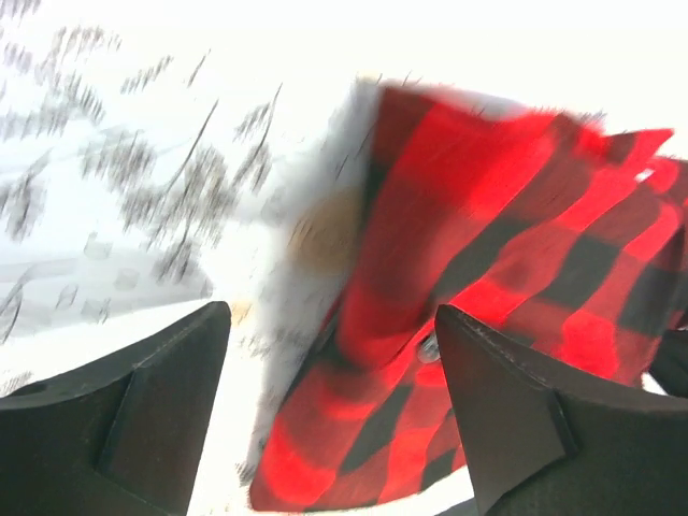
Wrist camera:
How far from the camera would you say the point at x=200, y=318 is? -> About 12.4 cm.
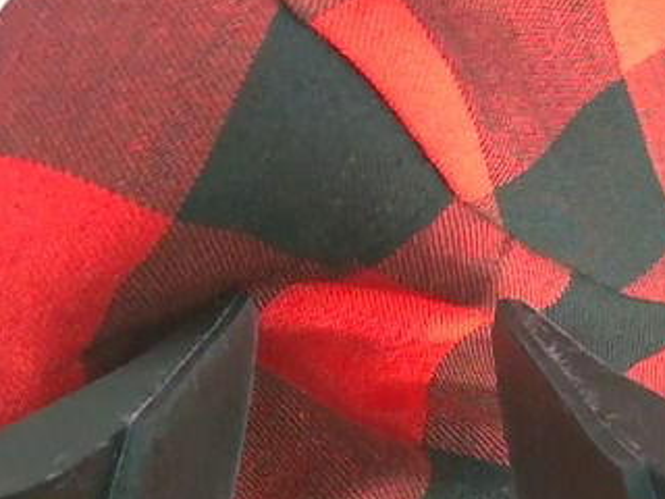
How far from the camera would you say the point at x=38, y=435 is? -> About 8.6 cm.
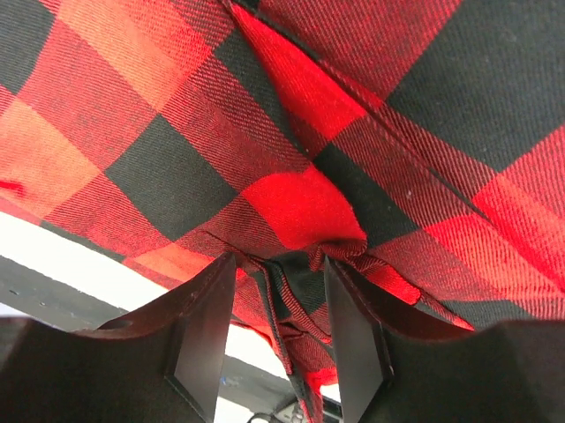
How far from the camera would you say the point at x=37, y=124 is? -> About 12.6 cm.
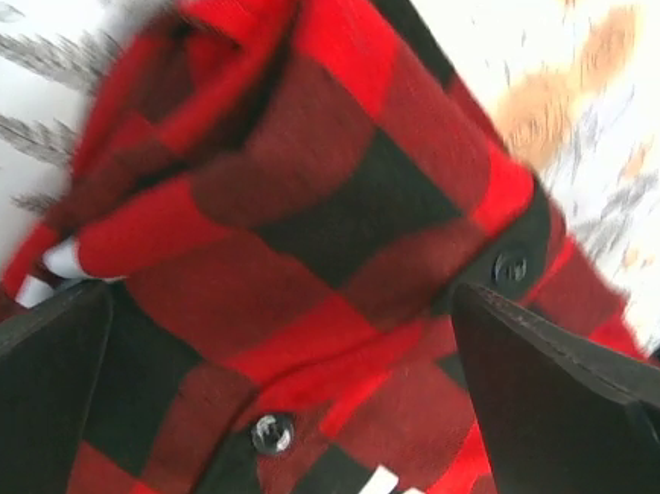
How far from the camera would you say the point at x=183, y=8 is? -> About 11.3 cm.
